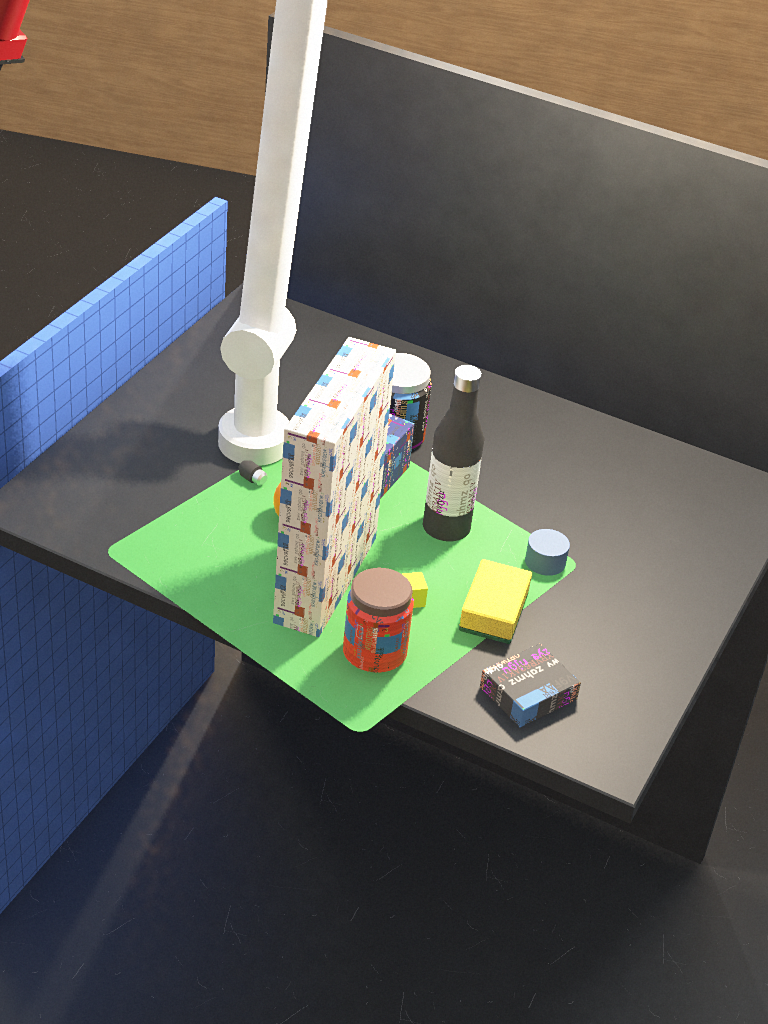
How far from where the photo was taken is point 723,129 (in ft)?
13.389

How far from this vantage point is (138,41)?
4.266 metres

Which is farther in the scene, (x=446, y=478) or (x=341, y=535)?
(x=446, y=478)

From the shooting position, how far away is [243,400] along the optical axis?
2.114 meters

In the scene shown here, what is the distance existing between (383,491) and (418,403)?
0.404ft

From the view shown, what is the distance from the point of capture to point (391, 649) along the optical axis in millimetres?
1865

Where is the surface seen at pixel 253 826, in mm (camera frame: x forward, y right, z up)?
(2777, -213, -514)

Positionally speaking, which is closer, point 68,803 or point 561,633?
point 561,633

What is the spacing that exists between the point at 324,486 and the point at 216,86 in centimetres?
274.4

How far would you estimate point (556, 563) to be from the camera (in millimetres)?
2031

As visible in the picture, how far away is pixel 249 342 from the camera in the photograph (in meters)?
2.042

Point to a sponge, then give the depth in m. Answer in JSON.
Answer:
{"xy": [495, 601], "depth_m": 1.946}

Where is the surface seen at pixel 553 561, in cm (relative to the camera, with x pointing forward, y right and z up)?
(202.7, 20.2, -5.9)

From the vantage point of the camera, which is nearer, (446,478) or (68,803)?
(446,478)

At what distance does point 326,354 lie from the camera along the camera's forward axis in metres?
2.361

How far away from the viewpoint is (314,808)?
2.816 metres

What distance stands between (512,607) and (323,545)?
0.810 feet

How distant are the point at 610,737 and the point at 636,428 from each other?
1.891ft

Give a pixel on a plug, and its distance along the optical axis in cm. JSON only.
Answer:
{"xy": [252, 472], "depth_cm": 211.6}
